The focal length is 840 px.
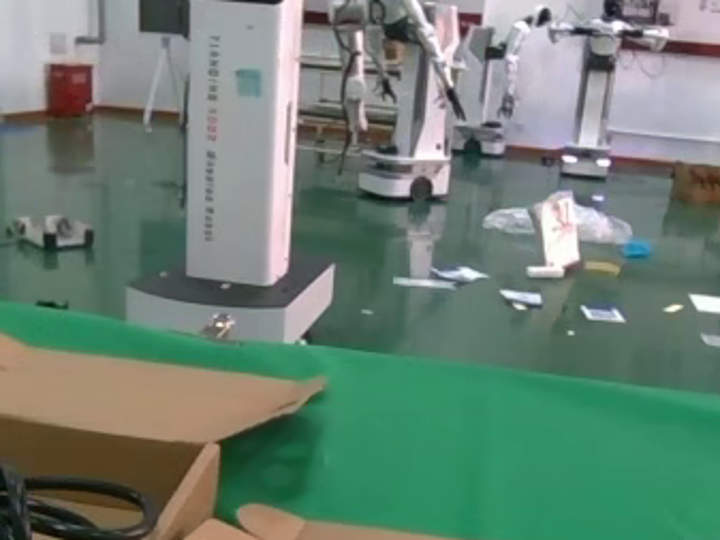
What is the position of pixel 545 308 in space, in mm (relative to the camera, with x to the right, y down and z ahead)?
(805, 169, 3613)

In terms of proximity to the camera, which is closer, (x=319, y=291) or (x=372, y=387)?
(x=372, y=387)

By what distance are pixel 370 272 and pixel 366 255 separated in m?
0.274

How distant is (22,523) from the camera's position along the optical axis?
345 mm

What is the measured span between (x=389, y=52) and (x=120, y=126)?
9.580 ft

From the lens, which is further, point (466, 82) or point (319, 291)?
point (466, 82)

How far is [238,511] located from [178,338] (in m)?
0.327

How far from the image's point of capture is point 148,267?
379.7cm

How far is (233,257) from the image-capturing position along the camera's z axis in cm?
265.7

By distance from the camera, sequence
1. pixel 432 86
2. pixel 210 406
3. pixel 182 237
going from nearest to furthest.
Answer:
pixel 210 406 → pixel 182 237 → pixel 432 86

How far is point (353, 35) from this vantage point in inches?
111.79

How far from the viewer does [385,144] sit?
19.891ft

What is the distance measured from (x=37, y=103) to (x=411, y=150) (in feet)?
10.340

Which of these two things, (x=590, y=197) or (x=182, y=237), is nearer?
(x=182, y=237)

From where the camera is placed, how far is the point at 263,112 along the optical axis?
100.79 inches

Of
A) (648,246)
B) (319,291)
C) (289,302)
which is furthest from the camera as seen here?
(648,246)

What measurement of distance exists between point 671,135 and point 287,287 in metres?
5.067

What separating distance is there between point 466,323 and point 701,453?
2.724 metres

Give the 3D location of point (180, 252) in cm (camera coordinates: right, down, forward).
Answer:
(-86.0, -7.7, 406.6)

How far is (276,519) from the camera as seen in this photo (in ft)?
1.604

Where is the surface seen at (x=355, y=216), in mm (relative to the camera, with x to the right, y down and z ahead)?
(-25, -316, 5117)

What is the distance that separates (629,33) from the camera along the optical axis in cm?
663.1

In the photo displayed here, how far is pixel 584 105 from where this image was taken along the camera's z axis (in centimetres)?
678.2
